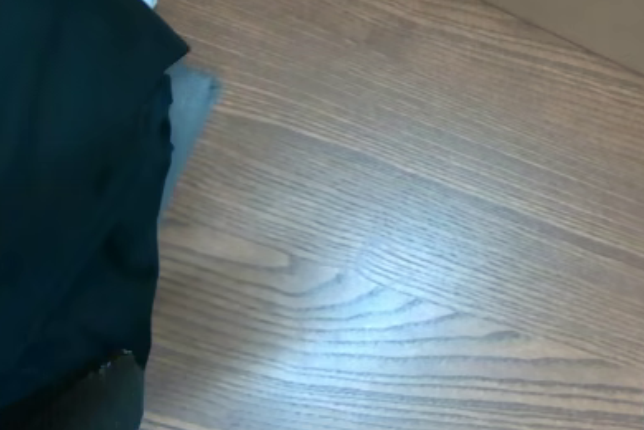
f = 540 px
For alignment with the cloth at (22, 57), how much vertical motion in the tool frame does the gripper need in meters? No need to be exact.
=> 0.03 up
How far into the scene is the cloth at (22, 57), counting from the camera in meters? No need to be exact. Leave out the unit.
=> 0.21
In which direction and by how much should the end effector translate sideways to align with the cloth at (22, 57) in meters? No need to be exact.
=> 0.15 to the left
